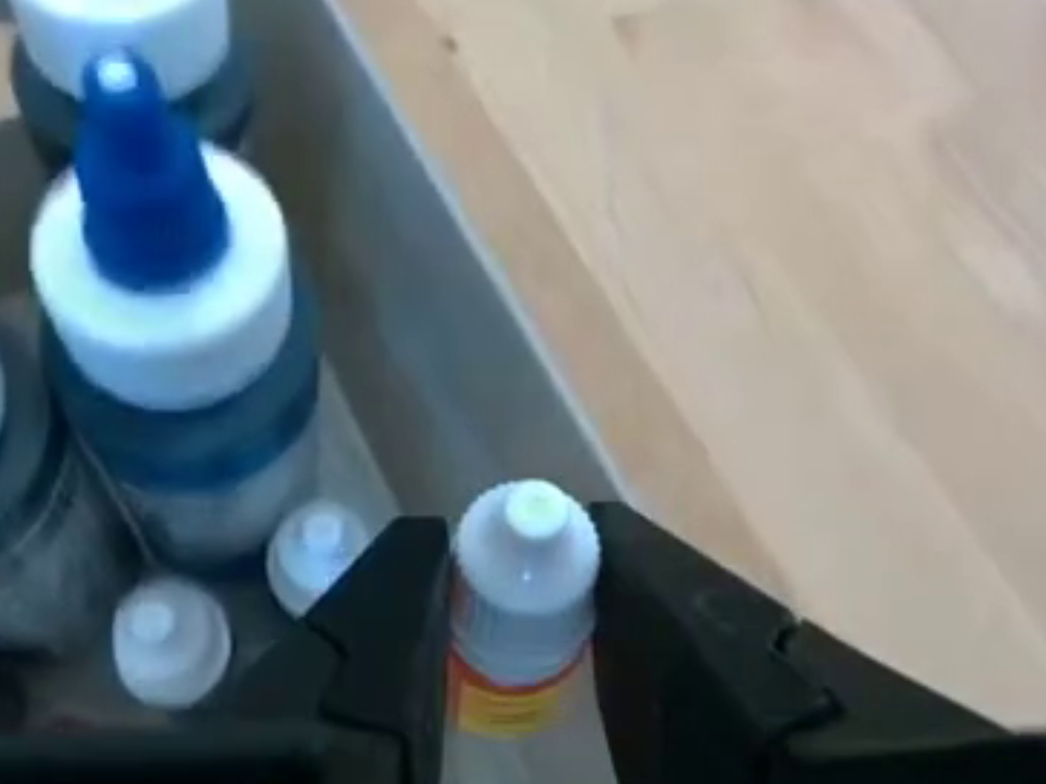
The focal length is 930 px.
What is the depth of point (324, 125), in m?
0.148
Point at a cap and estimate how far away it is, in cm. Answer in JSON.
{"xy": [174, 644], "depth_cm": 13.7}
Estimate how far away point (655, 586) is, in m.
0.081
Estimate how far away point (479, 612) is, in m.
0.092
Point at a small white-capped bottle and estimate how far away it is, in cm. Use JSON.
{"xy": [321, 537], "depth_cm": 14.5}
